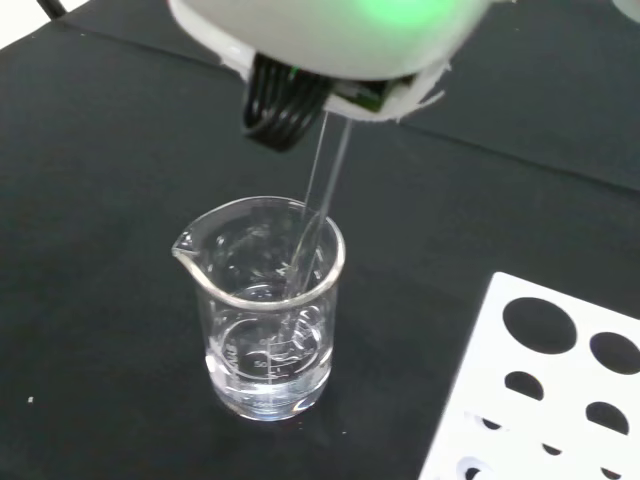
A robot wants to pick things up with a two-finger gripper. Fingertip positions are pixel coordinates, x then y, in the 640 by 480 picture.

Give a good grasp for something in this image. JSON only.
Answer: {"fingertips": [[157, 291], [356, 283]]}

